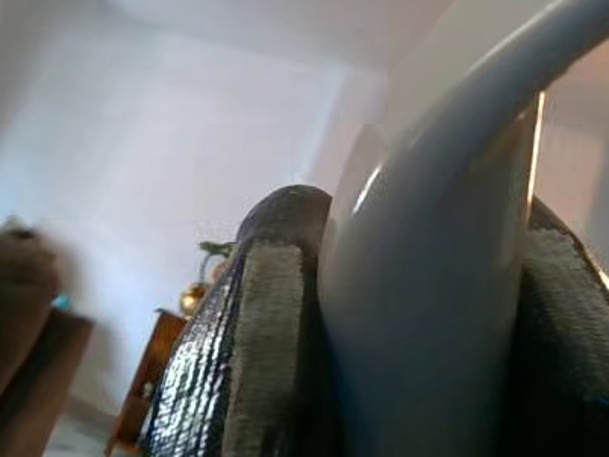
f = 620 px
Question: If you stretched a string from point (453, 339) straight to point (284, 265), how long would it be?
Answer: I get 1.9 centimeters.

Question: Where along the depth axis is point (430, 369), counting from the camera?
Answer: I'd say 6.3 centimeters.

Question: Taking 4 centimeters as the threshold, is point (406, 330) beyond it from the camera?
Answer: Yes.

